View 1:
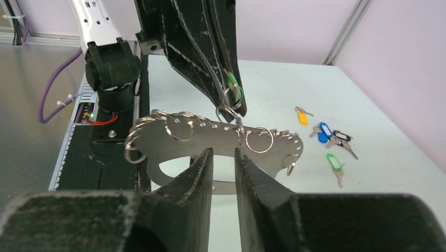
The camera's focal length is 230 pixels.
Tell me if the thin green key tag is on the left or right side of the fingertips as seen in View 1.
Right.
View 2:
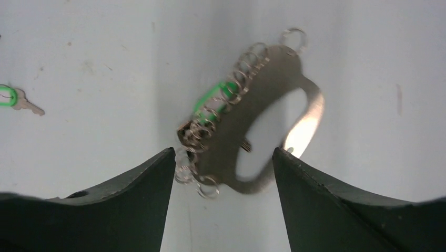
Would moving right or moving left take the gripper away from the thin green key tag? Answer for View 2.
Right.
